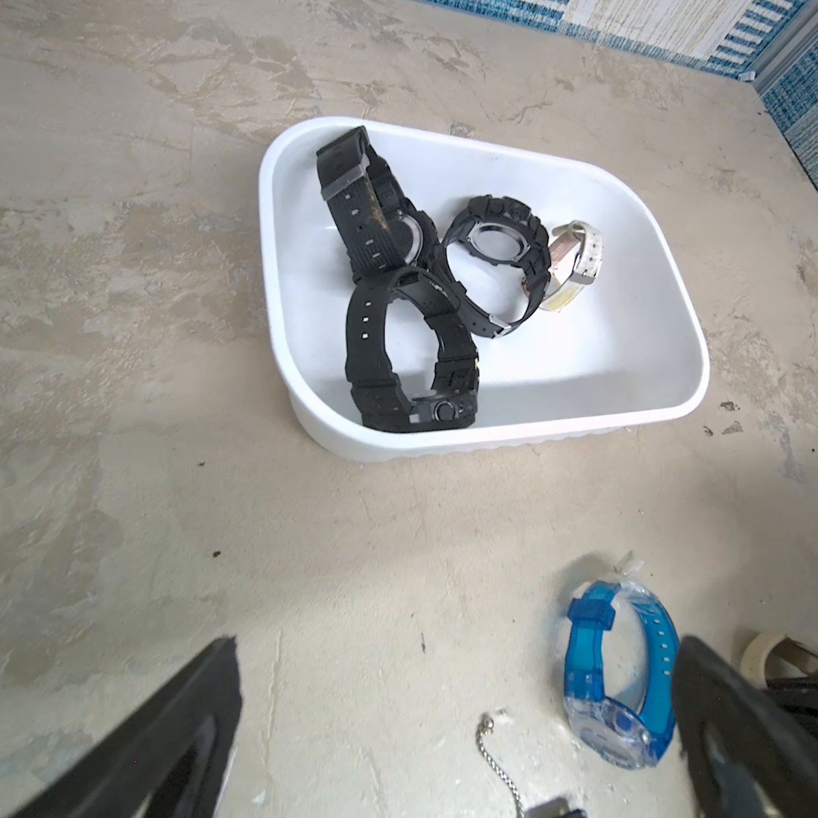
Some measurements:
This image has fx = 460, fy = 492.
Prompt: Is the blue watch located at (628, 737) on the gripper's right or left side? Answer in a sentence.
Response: With respect to the fingers, the blue watch located at (628, 737) is located on the right.

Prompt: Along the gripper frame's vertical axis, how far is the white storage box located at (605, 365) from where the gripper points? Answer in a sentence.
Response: The gripper's vertical error to the white storage box located at (605, 365), expressed in its own frame, is 3.9cm down.

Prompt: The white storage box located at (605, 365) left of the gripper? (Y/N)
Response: N.

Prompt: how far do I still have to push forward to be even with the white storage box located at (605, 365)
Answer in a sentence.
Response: The white storage box located at (605, 365) lies ahead of the gripper tips, along the gripper axis, by 23.5cm.

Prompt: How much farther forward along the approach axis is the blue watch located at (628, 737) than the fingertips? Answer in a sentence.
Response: Moving straight along its axis, the tool tip reaches the level of the blue watch located at (628, 737) after 5.3cm.

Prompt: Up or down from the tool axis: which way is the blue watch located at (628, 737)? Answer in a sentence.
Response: To aim directly at the blue watch located at (628, 737), the end effector must shift, in its own frame, down.

